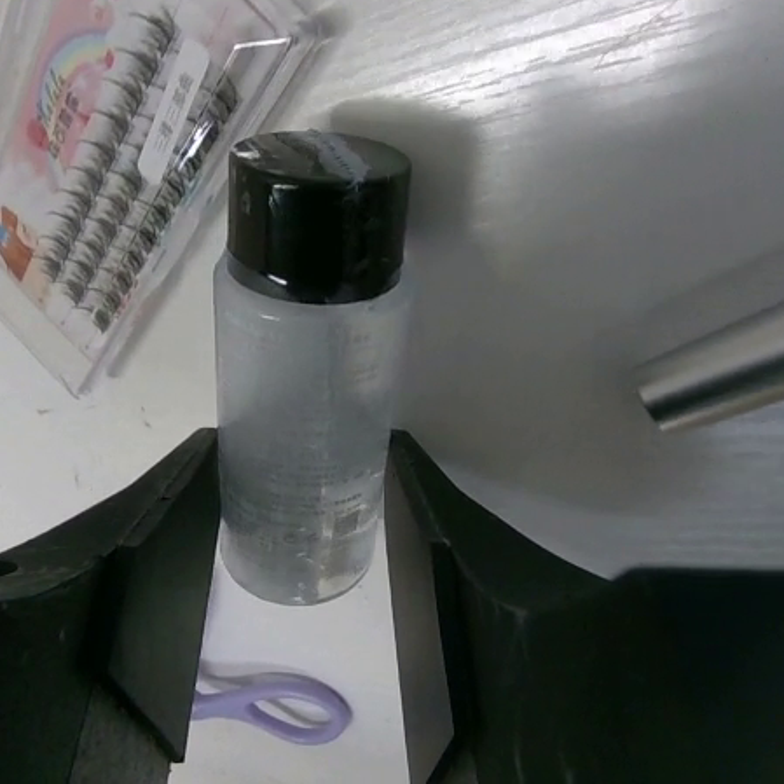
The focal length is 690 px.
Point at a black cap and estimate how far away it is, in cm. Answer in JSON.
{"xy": [316, 198], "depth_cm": 9.9}
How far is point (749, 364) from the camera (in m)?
0.103
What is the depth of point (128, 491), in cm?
10.7
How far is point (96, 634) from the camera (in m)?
0.067
